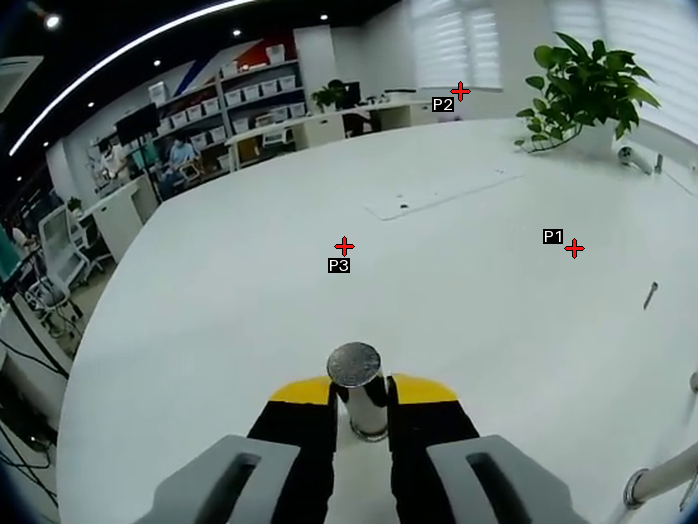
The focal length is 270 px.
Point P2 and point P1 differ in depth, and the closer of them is point P1.
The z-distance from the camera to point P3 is 0.278 meters.
